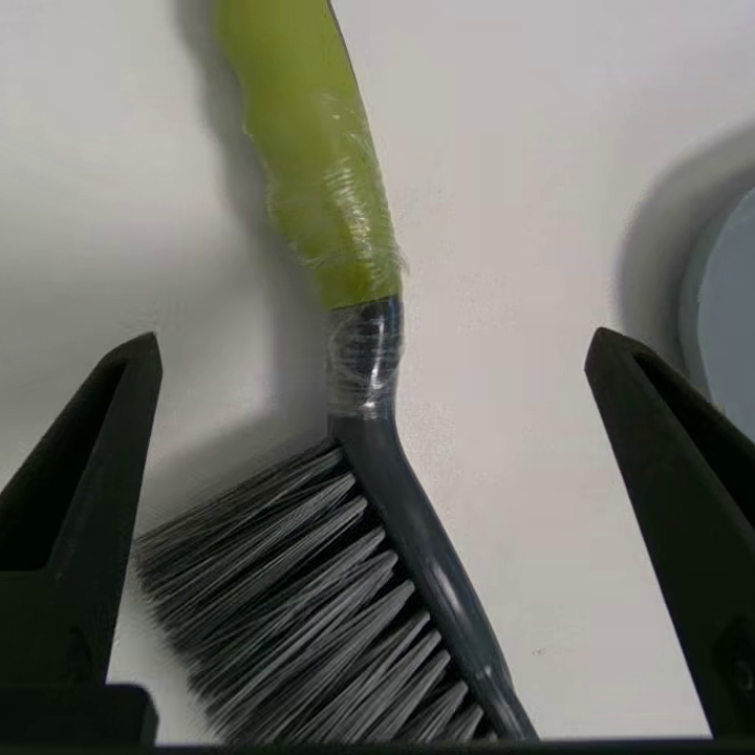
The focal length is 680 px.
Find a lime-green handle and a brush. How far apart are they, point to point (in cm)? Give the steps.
Lime-green handle: at (281, 40), depth ≈ 15.9 cm
Brush: at (318, 609), depth ≈ 18.5 cm
Gap in the image plane ≈ 14.3 cm
Depth gap = 18.5 - 15.9 = 2.6 cm
Straight-line distance = sqrt(gap in the image plane^2 + depth gap^2) = sqrt(14.3^2 + 2.6^2) = 14.5 cm
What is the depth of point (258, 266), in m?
0.191
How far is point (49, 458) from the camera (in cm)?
8.9
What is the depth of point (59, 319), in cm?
17.9
